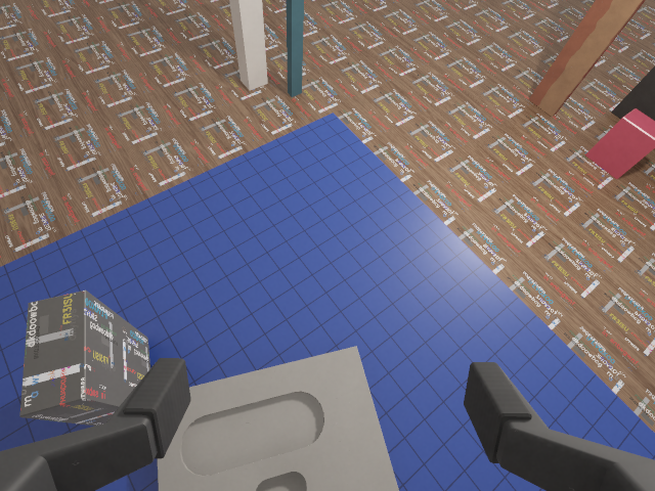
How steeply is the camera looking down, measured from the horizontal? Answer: Approximately 61°
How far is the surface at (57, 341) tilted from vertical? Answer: Approximately 90°
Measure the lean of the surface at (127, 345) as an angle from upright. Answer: Approximately 0°
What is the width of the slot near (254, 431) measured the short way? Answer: Approximately 5 cm
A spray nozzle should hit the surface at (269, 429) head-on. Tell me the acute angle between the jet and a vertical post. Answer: Approximately 0°
